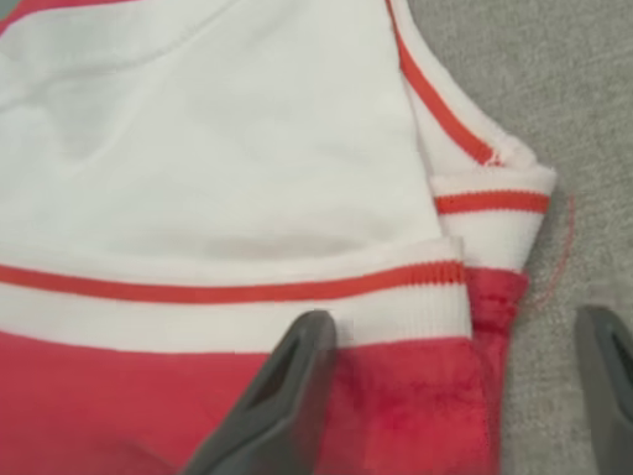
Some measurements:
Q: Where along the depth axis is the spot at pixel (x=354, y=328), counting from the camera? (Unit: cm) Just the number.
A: 10.5
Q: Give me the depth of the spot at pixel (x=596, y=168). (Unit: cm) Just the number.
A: 10.5
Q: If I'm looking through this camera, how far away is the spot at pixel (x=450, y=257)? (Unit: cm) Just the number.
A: 10.1
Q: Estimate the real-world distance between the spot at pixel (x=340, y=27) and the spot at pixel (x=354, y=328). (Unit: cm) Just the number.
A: 7.9
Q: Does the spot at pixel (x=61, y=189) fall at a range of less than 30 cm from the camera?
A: yes
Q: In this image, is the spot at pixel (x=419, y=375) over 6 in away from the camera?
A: no
